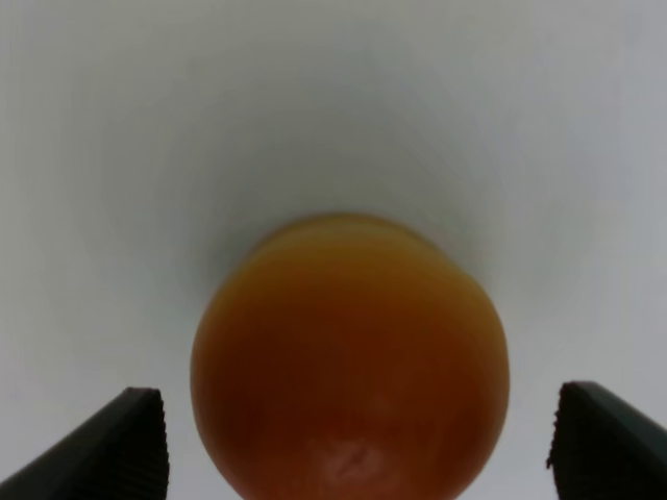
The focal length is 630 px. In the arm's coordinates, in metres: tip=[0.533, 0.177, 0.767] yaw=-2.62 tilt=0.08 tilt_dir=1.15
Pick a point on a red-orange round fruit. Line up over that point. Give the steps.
Red-orange round fruit: at (349, 359)
Going straight down, the gripper lands at: (356, 408)
Gap right in the image ≈ -0.001 m
Gap up in the image ≈ 0.014 m
Image right, in the arm's axes = (cos(yaw), sin(yaw)) = (cos(-2.62), sin(-2.62)) = (-0.867, -0.498)
Image up, in the arm's axes = (-sin(yaw), cos(yaw)) = (0.498, -0.867)
Move = gap right × image right + gap up × image up = -0.001 × (-0.867, -0.498) + 0.014 × (0.498, -0.867) = (0.008, -0.012) m
Goal = tip + move = (0.533, 0.177) + (0.008, -0.012) = (0.541, 0.165) m
Length of the move = √(0.008² + (-0.012)²) = 0.014 m
Already lined up (within 0.02 m)? 0.014 < 0.02, so yes
